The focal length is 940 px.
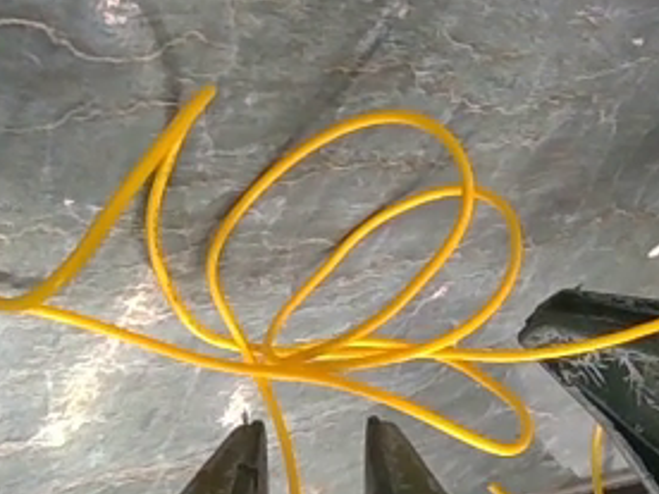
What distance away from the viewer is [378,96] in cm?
16.5

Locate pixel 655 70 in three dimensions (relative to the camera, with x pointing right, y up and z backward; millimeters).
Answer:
(72, 39, -212)

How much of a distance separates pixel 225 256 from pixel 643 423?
10.7 cm

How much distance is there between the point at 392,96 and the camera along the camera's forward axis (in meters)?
0.167

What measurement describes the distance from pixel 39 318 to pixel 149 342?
0.072 feet

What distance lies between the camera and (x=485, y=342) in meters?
0.273

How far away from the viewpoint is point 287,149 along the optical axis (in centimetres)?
16.1

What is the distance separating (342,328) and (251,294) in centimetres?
3.8

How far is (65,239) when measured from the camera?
147mm

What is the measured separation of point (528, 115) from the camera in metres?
0.196

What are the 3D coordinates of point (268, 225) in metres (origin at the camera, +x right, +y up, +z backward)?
(-0.011, 0.004, -0.174)

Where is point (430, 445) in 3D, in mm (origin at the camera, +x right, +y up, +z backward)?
(34, -67, -313)

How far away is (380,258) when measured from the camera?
205mm

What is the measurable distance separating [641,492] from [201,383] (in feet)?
1.392

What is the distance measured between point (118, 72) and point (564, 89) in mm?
102

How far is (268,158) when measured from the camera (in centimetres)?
16.1

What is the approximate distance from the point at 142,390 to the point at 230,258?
0.037 m

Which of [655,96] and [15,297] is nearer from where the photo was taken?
[15,297]

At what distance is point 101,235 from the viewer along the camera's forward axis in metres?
0.149
